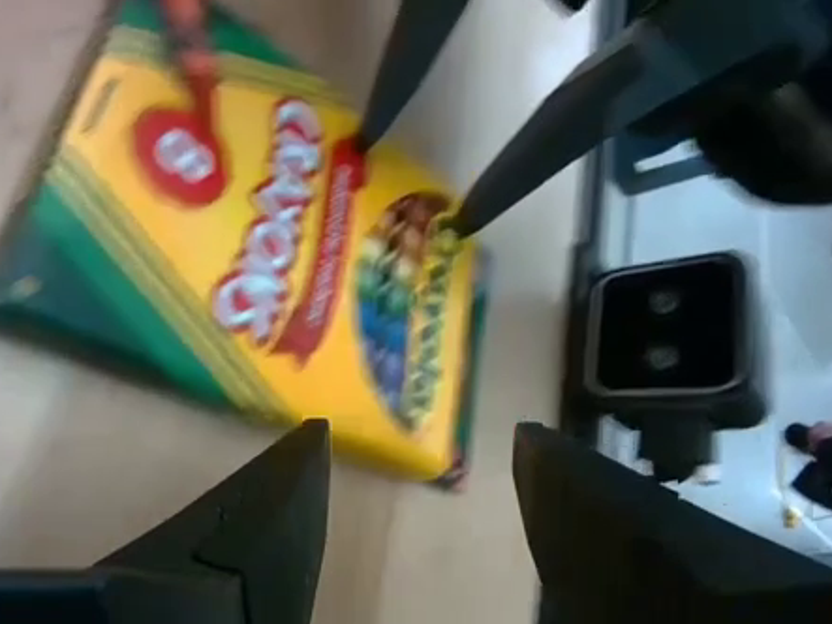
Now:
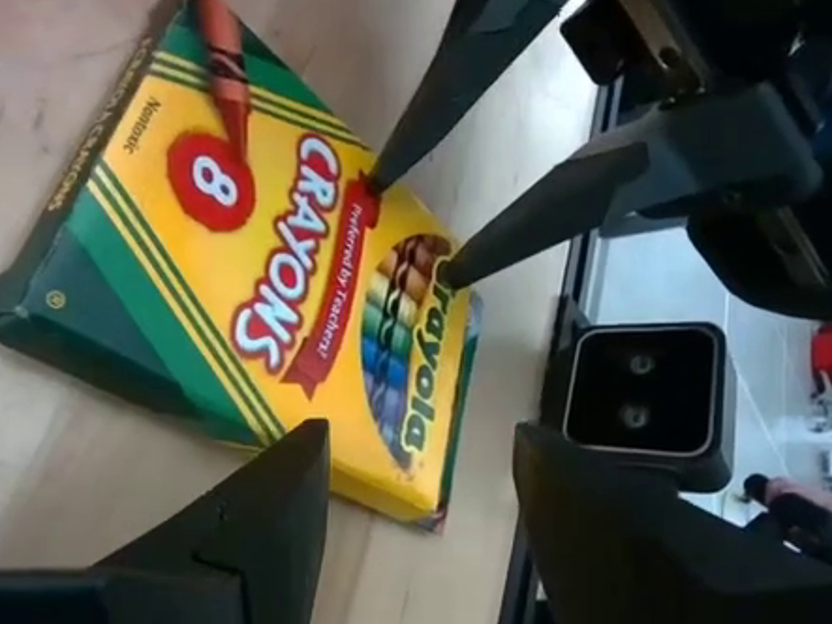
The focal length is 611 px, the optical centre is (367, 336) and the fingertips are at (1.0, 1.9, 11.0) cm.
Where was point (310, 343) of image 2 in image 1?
[300, 313]
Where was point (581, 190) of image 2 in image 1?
[578, 109]
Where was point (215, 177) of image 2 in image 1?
[184, 152]
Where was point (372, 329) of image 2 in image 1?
[368, 294]
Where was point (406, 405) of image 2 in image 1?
[409, 367]
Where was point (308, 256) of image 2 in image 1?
[292, 224]
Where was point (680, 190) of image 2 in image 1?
[680, 87]
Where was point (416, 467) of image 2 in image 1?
[423, 429]
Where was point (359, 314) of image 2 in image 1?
[353, 279]
